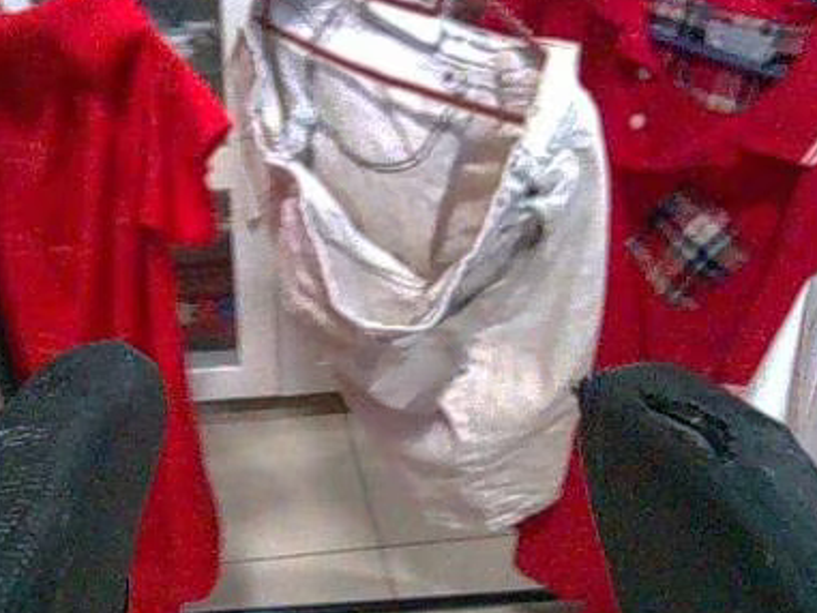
how wide the white garment seen at 440,230 is in centimeters? Roughly is fine. Spell it out. -> twenty-seven centimetres
Check the length of the white garment seen at 440,230. Answer in centimeters. Roughly is fine. Spell it out. -> forty-eight centimetres
What's the depth of the red shirt seen at 93,125 in this frame in centimeters? Roughly is fine. Spell it out. -> sixty-two centimetres
Work out how far the red shirt seen at 93,125 is from the white garment seen at 440,230. Answer in centimeters. Roughly is fine. Spell it out. -> twenty-nine centimetres
Please report the distance between the lens and the white garment seen at 440,230. Answer in centimeters. Roughly is fine. Spell it out. -> seventy-two centimetres
